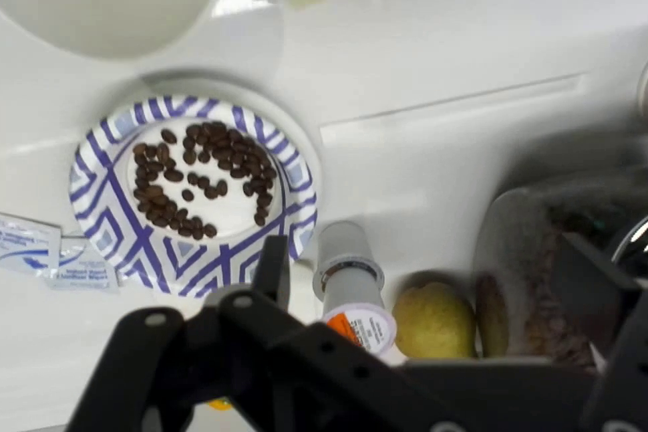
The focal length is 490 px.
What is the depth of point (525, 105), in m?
0.323
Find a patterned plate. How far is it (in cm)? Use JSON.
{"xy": [185, 267], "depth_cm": 34.9}
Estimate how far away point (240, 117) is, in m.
0.273
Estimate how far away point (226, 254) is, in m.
0.357
